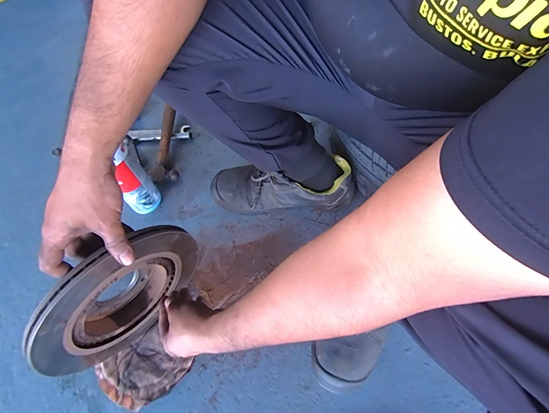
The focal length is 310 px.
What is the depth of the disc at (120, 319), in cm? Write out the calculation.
Opposite edges: (30, 367), (190, 235)
Real span: about 30.1 cm
Span in the image = sqrt((190 - 30)^2 + (367 - 235)^2) = 207 px
Depth = focal length * real span / span in the image = 310 * 30.1 / 207 = 45.1 cm
